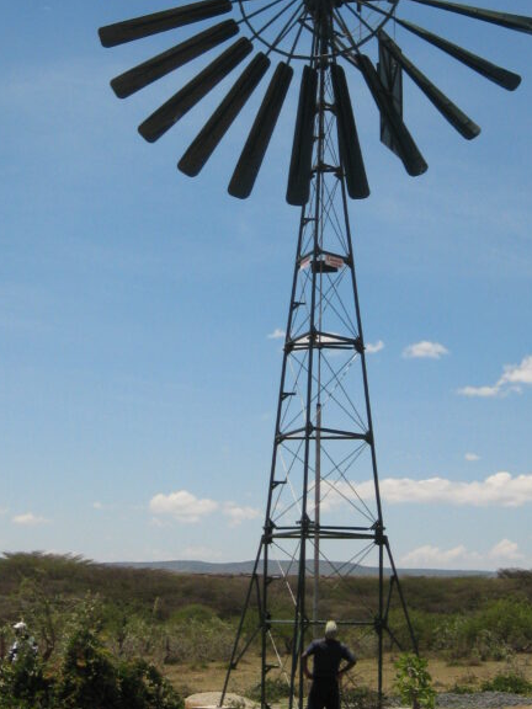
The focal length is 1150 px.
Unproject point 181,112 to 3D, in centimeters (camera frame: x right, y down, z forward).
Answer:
(-120, -346, 1623)

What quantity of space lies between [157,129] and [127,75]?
856 mm

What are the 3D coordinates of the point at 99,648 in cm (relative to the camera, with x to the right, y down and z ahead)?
(-189, 332, 1343)

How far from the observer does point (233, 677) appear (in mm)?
25087

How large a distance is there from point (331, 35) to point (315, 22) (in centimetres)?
31

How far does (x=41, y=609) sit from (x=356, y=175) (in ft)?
24.6

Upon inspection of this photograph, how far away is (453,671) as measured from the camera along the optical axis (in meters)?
28.0

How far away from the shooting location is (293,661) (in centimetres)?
1541

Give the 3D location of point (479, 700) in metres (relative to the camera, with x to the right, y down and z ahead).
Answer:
(3.46, 5.58, 19.12)

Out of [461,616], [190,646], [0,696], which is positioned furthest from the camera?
[461,616]

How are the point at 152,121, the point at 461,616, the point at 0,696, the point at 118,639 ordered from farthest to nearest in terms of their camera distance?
1. the point at 461,616
2. the point at 118,639
3. the point at 152,121
4. the point at 0,696

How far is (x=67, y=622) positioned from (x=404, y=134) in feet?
26.7

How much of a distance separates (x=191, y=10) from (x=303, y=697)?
9718 millimetres

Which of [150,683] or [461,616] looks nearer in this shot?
[150,683]

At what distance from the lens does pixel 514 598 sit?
5166cm

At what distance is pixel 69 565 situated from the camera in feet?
205

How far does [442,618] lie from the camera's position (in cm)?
4052

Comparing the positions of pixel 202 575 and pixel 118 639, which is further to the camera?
pixel 202 575

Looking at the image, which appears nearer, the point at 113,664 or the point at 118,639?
the point at 113,664

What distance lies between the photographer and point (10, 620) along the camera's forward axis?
30.7 meters

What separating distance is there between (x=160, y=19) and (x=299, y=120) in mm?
2500

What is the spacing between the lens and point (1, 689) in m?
13.1

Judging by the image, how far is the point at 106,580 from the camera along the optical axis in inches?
2405
